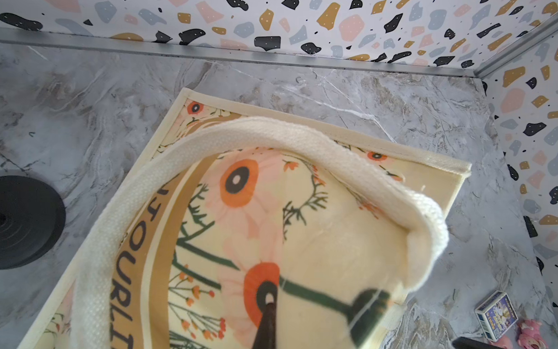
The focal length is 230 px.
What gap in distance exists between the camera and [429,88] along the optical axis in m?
0.590

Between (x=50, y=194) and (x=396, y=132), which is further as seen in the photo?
(x=396, y=132)

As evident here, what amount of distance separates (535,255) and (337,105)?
0.702 m

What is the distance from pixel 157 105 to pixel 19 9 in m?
0.213

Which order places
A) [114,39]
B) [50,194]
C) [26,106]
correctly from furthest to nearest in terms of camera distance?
1. [114,39]
2. [26,106]
3. [50,194]

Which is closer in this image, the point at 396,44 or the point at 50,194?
the point at 50,194

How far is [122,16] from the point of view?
0.385 m

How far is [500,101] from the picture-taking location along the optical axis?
67.1cm

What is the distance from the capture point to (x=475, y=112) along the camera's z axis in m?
0.622

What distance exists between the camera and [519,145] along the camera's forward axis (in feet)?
2.087

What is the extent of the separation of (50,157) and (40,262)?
0.446 feet

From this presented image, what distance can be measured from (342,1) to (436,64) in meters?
0.389

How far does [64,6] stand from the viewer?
0.360m

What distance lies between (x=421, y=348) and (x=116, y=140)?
2.121ft

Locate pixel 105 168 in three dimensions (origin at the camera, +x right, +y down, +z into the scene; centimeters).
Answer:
(-26.1, -0.8, 34.9)

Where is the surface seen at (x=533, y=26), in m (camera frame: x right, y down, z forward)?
(0.628, -0.340, 0.563)

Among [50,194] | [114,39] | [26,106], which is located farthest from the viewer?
[114,39]

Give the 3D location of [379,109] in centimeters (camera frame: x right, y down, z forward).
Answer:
(23.1, -13.9, 52.5)

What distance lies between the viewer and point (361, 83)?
52.9 cm

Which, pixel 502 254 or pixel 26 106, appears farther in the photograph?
pixel 502 254

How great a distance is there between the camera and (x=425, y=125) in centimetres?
55.5

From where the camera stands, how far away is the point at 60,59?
0.369 metres

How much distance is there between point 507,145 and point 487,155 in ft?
0.466
